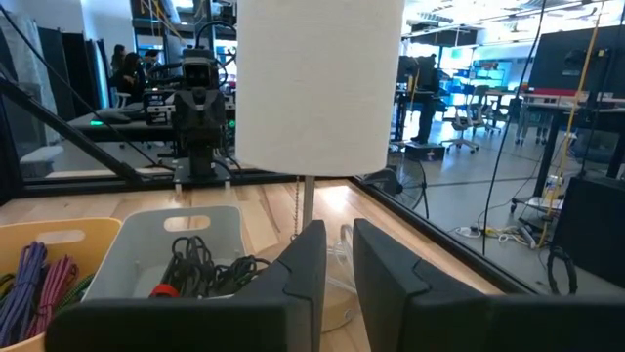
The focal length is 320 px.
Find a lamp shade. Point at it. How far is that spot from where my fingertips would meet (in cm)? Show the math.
Where the fingertips would meet: pixel (340, 231), depth ≈ 10.9 cm
Lamp shade: pixel (317, 49), depth ≈ 24.4 cm
Forward = object depth − fingertip depth = 24.4 − 10.9 = 13.5 cm
Right of the fingertips ≈ -0.4 cm
Down from the fingertips ≈ -11.8 cm
Distance = √(forward² + right² + down²) = √(13.5² + (-0.4)² + (-11.8)²) = 17.9 cm
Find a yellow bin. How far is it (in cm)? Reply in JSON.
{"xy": [79, 238], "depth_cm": 38.0}
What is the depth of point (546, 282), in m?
1.71
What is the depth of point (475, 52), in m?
4.12
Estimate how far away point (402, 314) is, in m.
0.06
